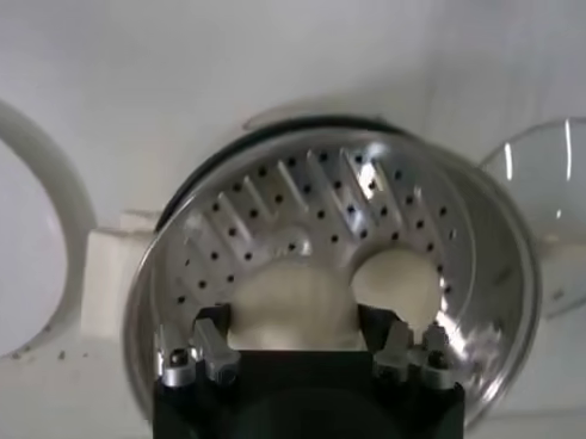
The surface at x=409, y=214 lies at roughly 32.7 cm from the camera.
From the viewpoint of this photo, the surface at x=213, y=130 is 41.9 cm away.
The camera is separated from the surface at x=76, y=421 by 53.0 cm.
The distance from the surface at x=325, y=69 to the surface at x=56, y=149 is 29.6 cm.
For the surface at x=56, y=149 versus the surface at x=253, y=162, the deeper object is the surface at x=56, y=149.
